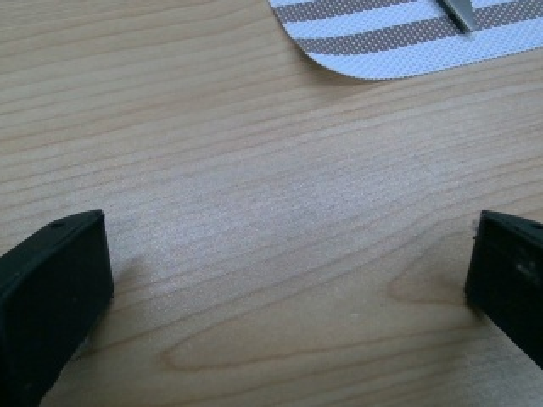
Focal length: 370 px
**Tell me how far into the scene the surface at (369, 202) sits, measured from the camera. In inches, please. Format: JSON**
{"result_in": 4.4}

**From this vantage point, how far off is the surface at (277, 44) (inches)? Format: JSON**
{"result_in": 5.4}

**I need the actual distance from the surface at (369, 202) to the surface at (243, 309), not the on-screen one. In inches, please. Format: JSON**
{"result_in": 1.9}

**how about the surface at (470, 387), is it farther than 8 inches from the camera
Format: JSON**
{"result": false}

